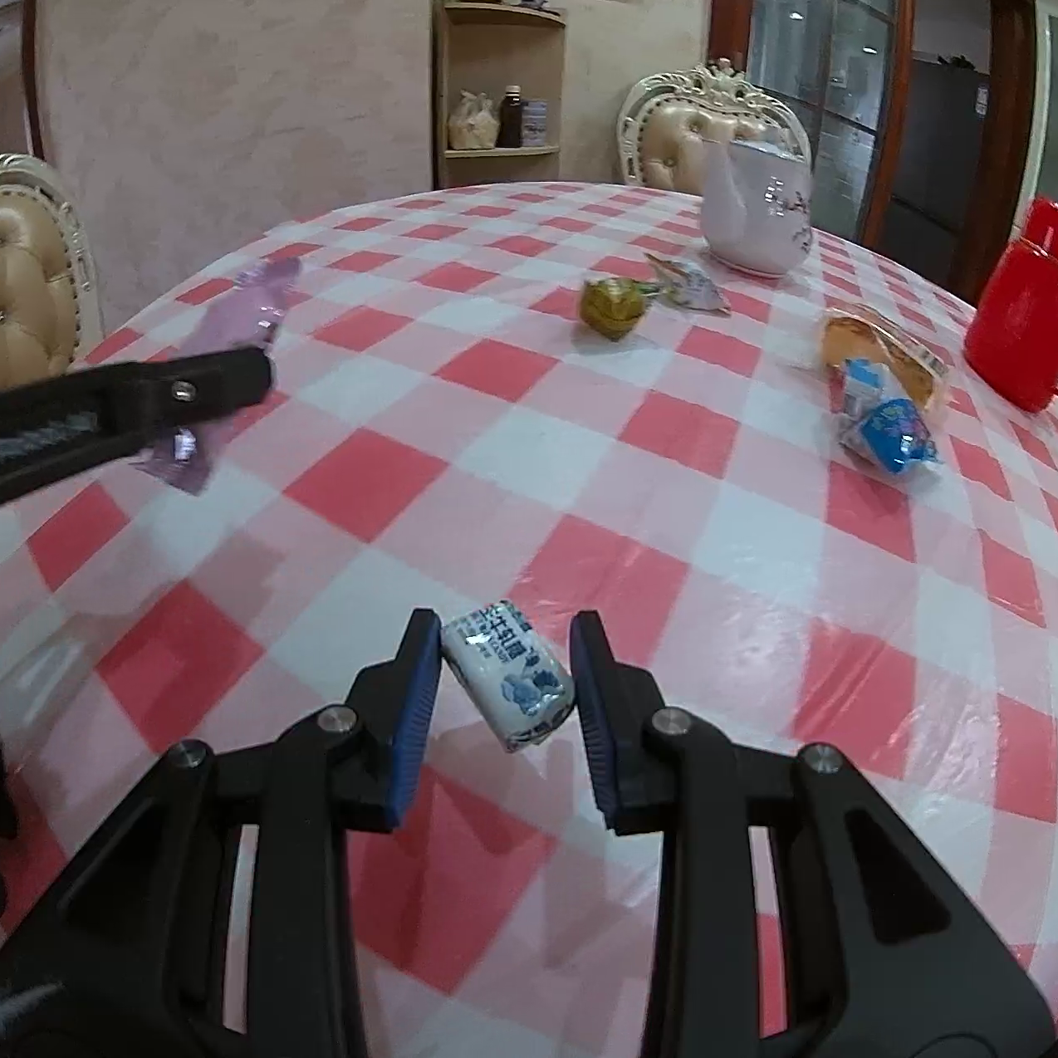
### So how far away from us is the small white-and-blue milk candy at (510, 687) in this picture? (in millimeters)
Approx. 112 millimeters

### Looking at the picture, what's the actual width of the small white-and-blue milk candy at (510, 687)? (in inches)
Approx. 0.9 inches

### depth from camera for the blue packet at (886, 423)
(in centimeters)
Approx. 22.3 centimeters

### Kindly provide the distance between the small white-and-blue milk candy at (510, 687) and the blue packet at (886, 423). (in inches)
Approx. 9.9 inches

